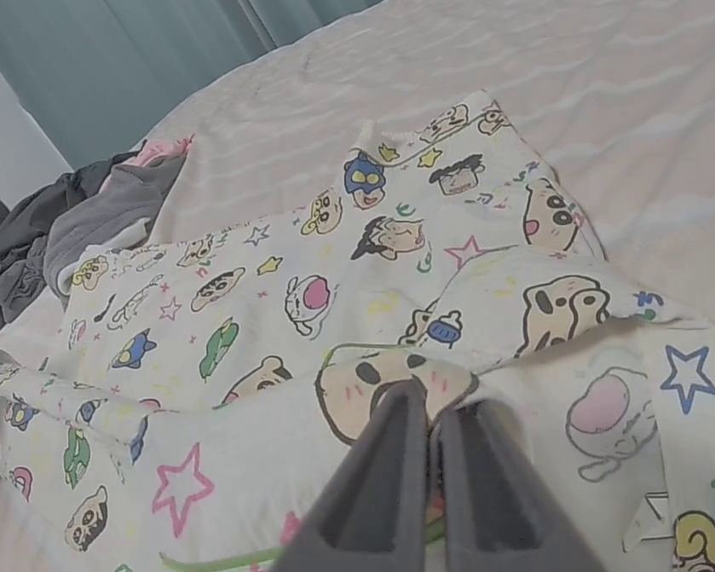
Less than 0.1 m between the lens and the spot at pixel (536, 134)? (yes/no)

no

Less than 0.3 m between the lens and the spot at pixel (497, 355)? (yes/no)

yes

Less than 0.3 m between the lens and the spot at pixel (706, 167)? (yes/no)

yes

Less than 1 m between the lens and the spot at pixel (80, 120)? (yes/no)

no

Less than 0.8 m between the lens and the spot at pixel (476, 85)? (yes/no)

yes

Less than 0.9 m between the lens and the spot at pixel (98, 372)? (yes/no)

yes

